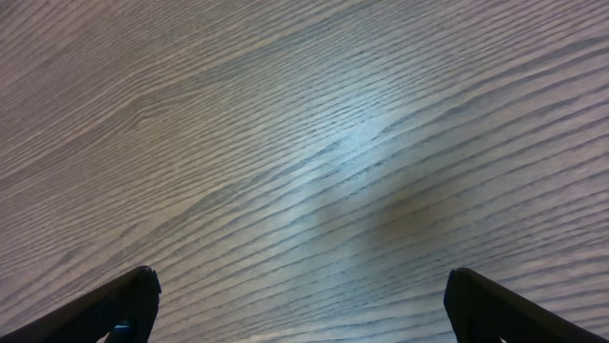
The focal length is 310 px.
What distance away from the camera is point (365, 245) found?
0.734 ft

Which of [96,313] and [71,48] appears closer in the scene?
[96,313]

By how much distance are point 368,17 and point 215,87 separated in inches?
5.10

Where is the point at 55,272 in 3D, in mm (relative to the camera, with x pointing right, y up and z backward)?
(-237, -98, -294)

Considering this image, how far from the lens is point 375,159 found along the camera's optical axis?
0.222m

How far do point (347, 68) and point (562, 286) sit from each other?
0.201 m

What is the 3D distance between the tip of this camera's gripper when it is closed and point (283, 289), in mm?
156

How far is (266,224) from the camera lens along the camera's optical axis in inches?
9.52

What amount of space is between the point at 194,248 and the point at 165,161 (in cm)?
7.8

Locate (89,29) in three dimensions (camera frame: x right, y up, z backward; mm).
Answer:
(-195, 130, -281)

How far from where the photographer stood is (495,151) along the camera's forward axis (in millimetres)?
203

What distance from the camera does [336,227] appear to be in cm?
22.9

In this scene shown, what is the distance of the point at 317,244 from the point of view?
0.762 ft

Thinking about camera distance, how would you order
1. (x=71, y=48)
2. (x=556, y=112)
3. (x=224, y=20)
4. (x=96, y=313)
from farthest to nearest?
1. (x=71, y=48)
2. (x=224, y=20)
3. (x=556, y=112)
4. (x=96, y=313)

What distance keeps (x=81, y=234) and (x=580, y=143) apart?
40.0 cm

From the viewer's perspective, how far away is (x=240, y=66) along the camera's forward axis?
24.6 centimetres

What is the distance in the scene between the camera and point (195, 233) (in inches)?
10.12

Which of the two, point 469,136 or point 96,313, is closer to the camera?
point 96,313

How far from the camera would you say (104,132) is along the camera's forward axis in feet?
0.914

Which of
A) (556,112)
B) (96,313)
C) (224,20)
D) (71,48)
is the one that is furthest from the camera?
(71,48)

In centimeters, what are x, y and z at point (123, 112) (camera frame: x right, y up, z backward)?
(-15.9, 5.1, -27.3)

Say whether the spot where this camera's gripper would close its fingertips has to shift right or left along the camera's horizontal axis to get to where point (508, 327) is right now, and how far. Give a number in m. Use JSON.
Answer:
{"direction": "right", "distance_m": 0.046}

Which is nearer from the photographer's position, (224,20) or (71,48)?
(224,20)

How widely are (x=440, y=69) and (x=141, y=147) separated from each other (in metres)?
0.248

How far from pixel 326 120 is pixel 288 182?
0.055 metres

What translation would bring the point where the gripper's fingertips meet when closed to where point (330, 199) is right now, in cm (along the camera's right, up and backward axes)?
(2.2, 1.3, -13.5)

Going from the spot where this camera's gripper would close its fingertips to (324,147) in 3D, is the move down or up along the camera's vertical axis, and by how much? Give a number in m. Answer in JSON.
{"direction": "up", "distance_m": 0.052}
